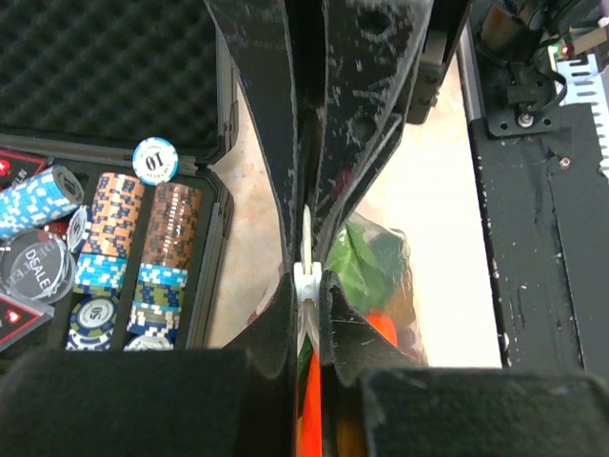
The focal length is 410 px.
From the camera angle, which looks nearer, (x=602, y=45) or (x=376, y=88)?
(x=376, y=88)

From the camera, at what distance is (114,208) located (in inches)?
13.29

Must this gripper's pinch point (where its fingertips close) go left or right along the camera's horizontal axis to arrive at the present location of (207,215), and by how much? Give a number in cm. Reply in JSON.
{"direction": "left", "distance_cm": 8.4}

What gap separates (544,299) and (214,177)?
309 mm

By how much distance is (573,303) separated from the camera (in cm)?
35.4

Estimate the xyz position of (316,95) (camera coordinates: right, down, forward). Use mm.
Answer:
(3, -38, 119)

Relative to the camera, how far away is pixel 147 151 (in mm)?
350

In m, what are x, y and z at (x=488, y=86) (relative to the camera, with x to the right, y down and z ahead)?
(0.178, -0.137, 0.391)

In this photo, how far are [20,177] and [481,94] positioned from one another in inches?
16.91

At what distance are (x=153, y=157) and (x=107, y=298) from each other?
4.95 inches

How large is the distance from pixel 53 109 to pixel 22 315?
0.595 ft

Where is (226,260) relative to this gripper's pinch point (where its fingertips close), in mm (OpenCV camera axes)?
(-76, 11, 240)

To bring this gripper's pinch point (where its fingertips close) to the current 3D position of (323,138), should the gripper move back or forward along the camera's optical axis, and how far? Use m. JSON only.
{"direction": "back", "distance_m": 0.028}

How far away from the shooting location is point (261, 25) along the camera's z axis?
0.318ft

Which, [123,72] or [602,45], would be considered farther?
[602,45]

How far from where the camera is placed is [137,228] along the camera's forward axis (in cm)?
34.5

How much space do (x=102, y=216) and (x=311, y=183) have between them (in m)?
0.26

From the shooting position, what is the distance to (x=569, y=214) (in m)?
0.37

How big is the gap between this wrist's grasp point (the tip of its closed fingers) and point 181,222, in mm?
213

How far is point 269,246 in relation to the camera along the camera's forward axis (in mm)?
389

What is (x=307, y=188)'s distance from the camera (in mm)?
136

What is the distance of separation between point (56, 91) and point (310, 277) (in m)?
0.34

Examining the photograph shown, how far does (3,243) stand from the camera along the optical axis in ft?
1.16

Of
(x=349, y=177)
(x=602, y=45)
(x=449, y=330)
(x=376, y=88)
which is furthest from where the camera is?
(x=602, y=45)

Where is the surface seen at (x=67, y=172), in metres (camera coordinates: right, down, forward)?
(-0.205, -0.048, 0.357)

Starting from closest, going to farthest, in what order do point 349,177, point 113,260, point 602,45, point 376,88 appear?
point 376,88
point 349,177
point 113,260
point 602,45

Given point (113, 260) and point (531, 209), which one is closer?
point (113, 260)
